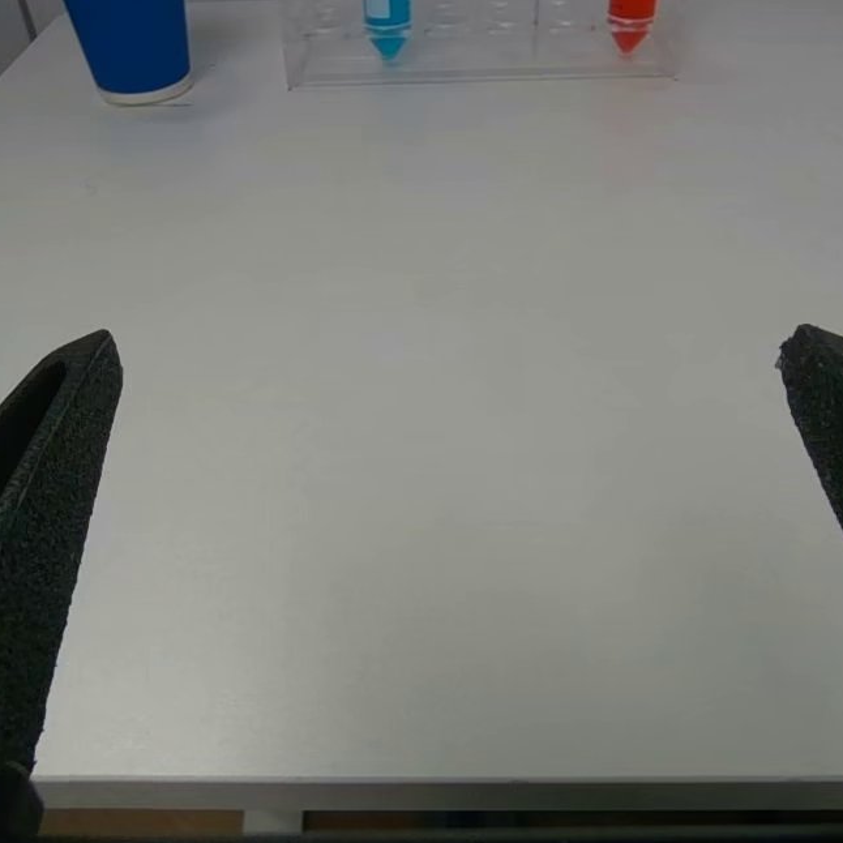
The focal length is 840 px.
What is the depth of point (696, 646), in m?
0.234
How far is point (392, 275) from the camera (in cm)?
37.0
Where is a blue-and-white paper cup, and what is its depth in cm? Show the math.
Location: (116, 17)
Edges: (70, 13), (184, 4)
Size in the image = √((184 - 70)² + (13 - 4)²) = 114 px
Physical size ≈ 6.4 cm
Depth = focal length · physical size / size in the image = 840 · 6.4 / 114 = 47.2 cm
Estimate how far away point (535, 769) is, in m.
0.210
